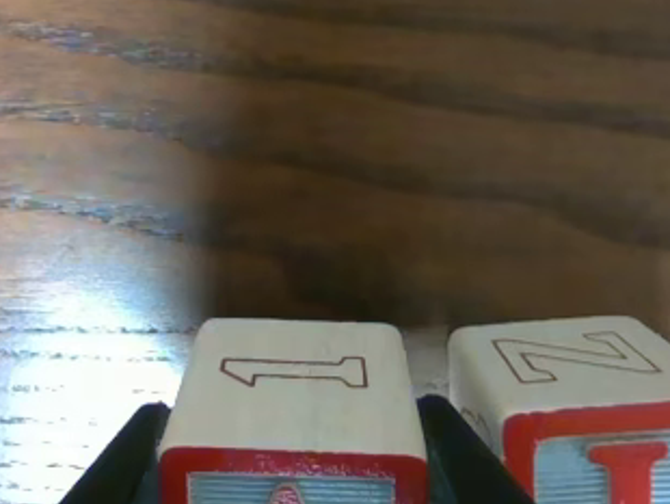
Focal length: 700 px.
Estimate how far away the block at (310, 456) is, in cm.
7.5
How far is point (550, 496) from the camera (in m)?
0.084
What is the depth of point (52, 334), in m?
0.116
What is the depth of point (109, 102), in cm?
11.0
